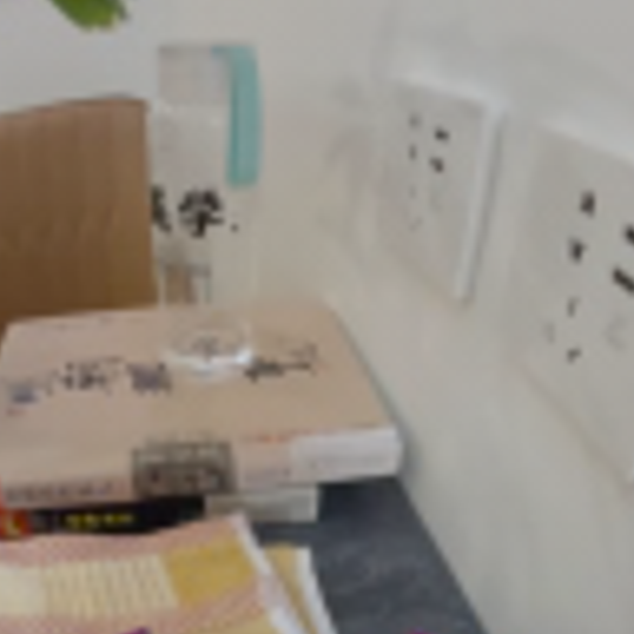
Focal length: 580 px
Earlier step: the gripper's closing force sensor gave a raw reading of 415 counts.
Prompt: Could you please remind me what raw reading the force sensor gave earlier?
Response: 415 counts

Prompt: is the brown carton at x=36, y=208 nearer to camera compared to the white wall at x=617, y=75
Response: no

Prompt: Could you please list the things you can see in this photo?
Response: I can see a stack of books, a clear bottle-like container, a brown box-like object, two wall sockets, a bit of green leaf and a dark grey surface.

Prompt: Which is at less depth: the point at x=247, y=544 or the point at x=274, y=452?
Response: the point at x=247, y=544

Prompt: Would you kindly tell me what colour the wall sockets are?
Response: The wall sockets are white.

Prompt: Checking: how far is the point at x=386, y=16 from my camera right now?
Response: 0.282 meters

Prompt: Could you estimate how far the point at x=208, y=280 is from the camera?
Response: 0.301 meters

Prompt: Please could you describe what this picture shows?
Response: It is a blurry close view of a corner where a clear upright object stands on some stacked reading material, beside a pale wall with electrical outlets.

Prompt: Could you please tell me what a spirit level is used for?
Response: A spirit level is used to check whether a surface is perfectly horizontal or vertical.

